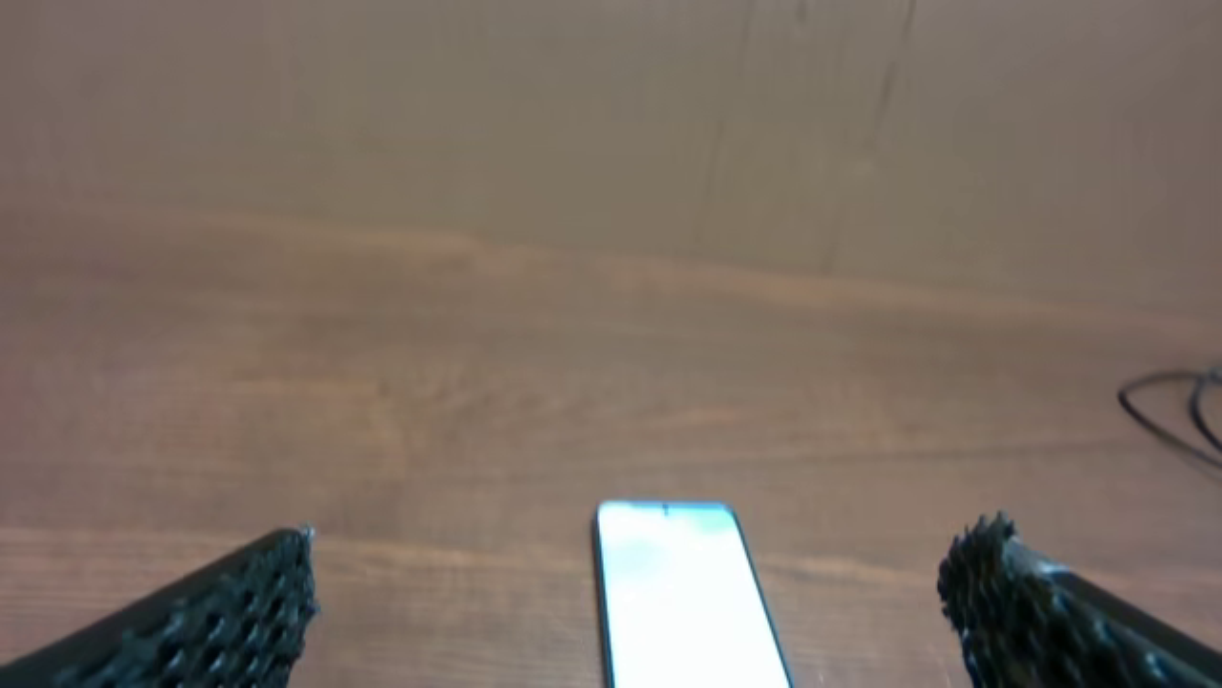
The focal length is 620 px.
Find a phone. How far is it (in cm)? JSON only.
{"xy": [690, 637], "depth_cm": 27.0}
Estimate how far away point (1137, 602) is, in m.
0.326
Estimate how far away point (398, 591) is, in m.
0.272
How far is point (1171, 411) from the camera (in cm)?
50.5
